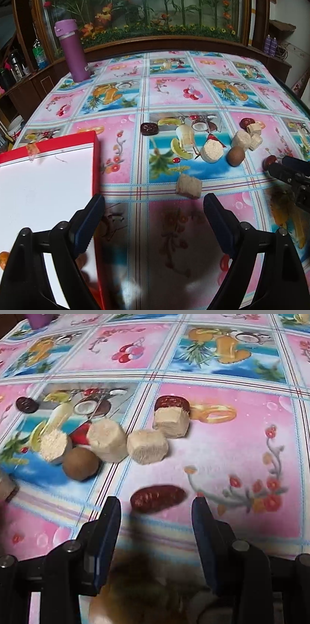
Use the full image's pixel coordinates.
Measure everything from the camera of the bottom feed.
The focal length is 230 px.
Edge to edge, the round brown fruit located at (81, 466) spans 2.7 centimetres.
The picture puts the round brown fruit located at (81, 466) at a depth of 14.9 centimetres.
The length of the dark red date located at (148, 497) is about 3.5 centimetres.
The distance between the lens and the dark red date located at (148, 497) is 13.1 centimetres.
